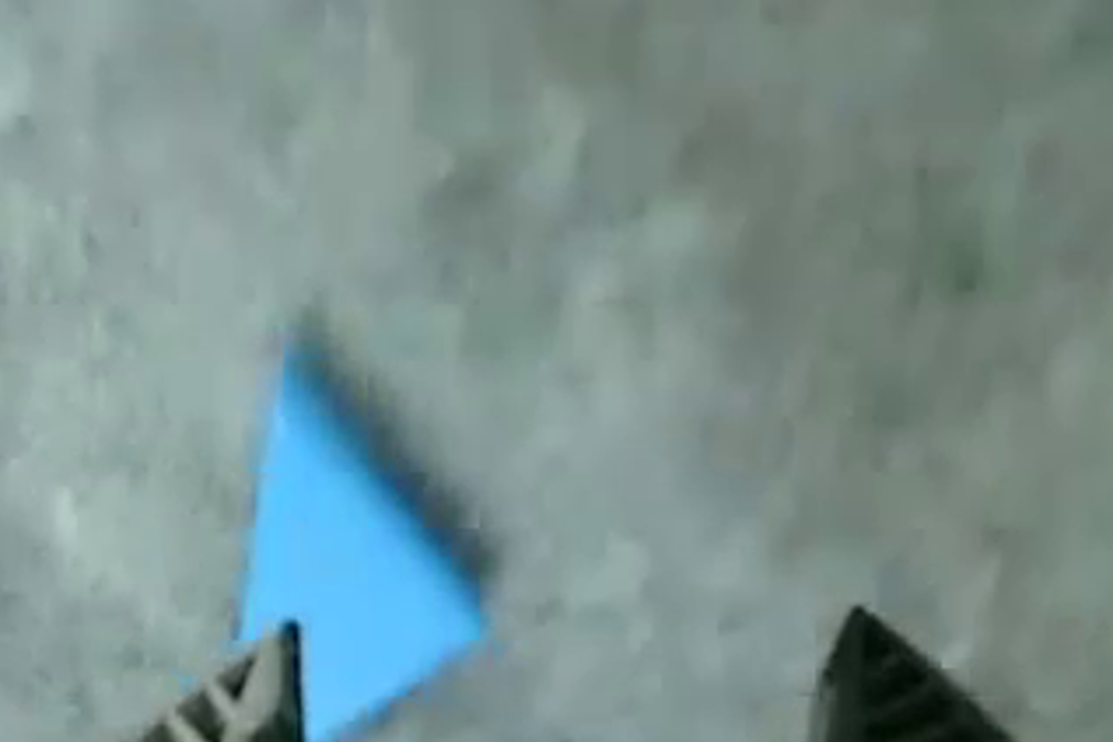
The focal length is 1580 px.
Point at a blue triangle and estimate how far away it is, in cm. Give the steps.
Location: (358, 558)
Opposite edges: (246, 598), (398, 491)
Apparent size = √((398 - 246)² + (598 - 491)²) = 186 px
Actual size ≈ 1.9 cm
Depth = focal length · actual size / apparent size = 1580 · 1.9 / 186 = 16.1 cm
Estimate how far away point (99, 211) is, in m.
0.150
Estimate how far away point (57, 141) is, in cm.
14.9
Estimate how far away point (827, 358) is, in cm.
15.3
